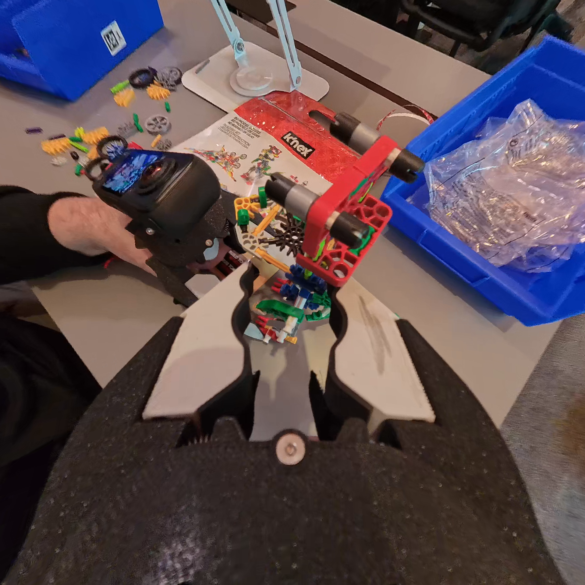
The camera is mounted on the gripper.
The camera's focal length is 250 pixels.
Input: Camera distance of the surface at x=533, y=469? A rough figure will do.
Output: Roughly 85 centimetres from the viewpoint.
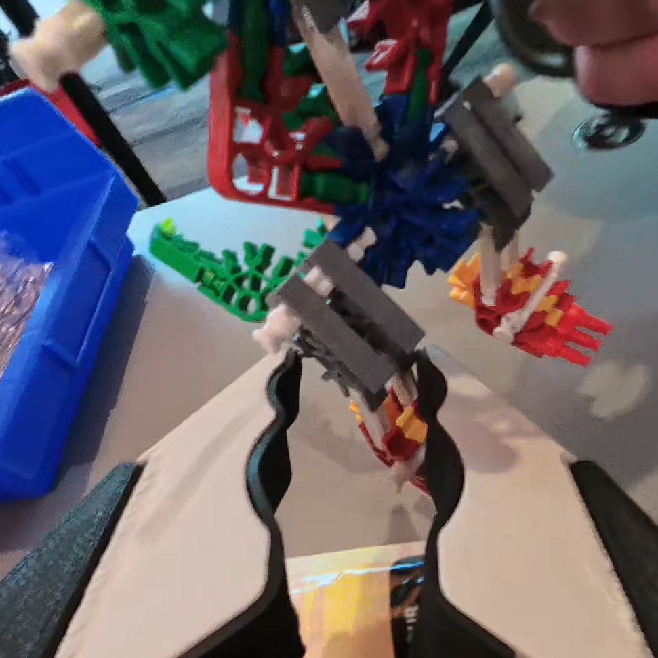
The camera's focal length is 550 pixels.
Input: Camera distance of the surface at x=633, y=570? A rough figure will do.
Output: Roughly 7 centimetres from the viewpoint.
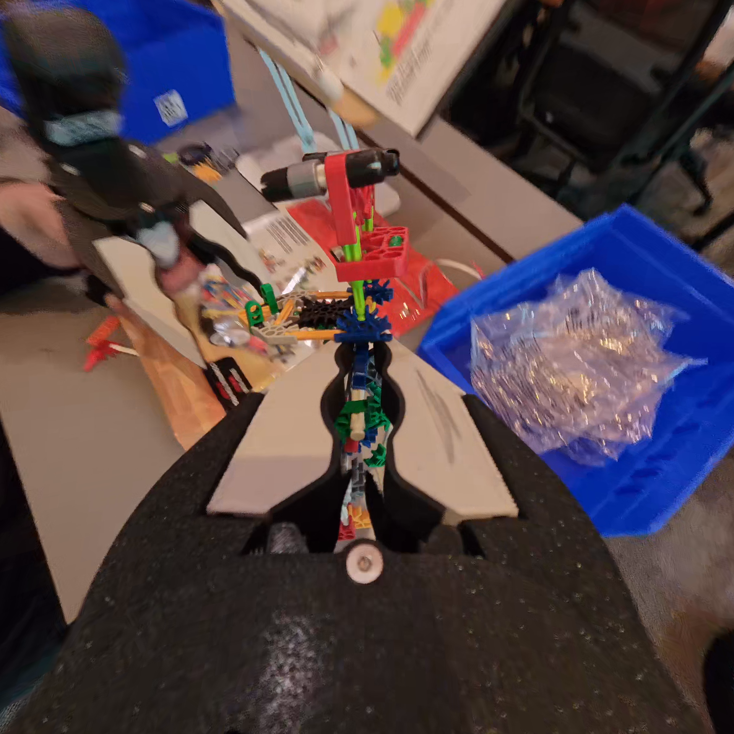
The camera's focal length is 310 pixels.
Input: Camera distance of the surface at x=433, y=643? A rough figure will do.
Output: Roughly 4 centimetres from the viewpoint.
